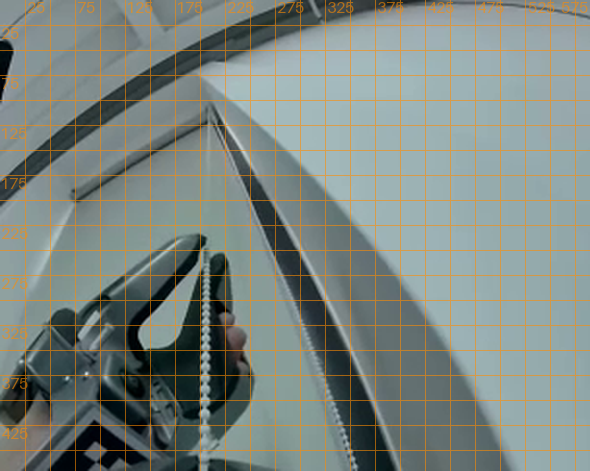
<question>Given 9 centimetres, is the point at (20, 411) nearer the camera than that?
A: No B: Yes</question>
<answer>A</answer>
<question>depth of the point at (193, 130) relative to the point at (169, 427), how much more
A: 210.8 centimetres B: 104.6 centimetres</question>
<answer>B</answer>
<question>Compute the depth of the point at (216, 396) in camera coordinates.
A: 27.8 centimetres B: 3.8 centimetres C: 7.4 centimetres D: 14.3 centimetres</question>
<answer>D</answer>
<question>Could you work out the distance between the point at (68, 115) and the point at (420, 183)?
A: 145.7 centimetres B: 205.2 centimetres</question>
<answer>A</answer>
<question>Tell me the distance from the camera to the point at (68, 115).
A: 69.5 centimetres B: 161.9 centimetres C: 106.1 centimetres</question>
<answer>C</answer>
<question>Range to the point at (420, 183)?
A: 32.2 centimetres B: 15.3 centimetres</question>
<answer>B</answer>
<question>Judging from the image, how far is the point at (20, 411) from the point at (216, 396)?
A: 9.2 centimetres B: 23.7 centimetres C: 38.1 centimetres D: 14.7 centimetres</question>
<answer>D</answer>
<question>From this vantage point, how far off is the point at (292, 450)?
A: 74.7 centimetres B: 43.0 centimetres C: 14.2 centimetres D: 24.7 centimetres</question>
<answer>D</answer>
